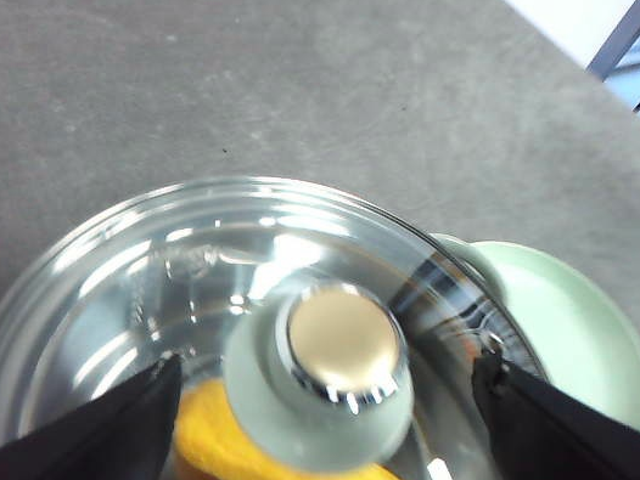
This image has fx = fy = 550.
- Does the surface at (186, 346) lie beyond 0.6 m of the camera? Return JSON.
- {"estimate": false}
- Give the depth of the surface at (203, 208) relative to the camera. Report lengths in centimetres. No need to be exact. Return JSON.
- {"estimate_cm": 28}
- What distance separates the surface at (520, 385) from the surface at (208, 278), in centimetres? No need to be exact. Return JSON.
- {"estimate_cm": 22}
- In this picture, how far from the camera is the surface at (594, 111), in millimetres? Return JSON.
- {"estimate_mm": 757}
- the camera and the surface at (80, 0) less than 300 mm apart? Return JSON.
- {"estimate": false}
